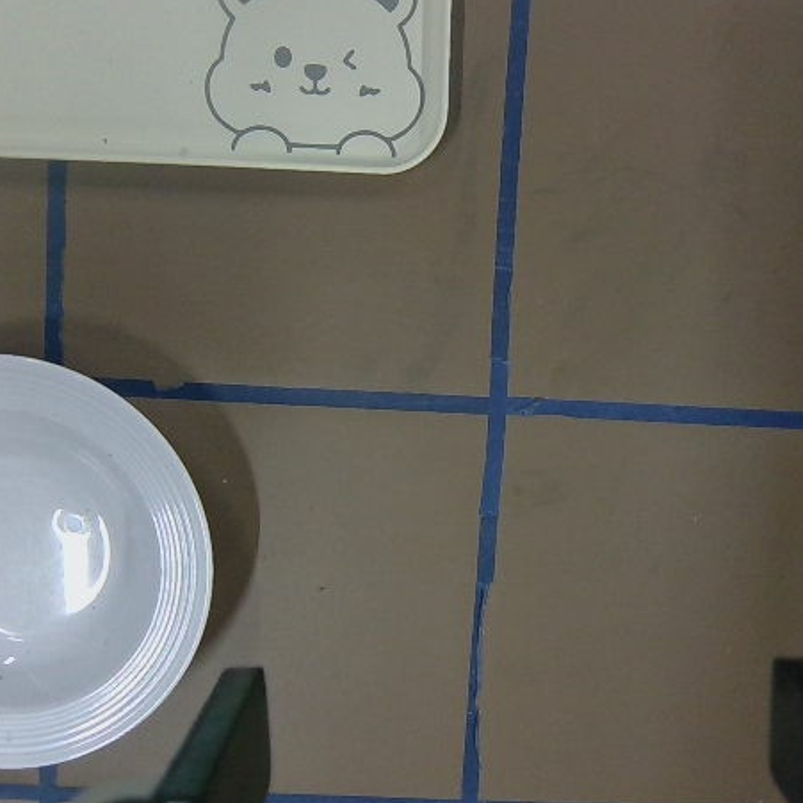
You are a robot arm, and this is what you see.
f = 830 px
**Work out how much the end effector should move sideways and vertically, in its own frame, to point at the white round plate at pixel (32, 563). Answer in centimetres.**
left by 24.6 cm, down by 7.5 cm

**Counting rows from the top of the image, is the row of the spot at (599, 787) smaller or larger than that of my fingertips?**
larger

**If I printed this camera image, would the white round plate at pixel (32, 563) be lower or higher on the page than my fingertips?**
higher

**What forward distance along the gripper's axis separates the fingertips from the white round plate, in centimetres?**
about 29.2 cm

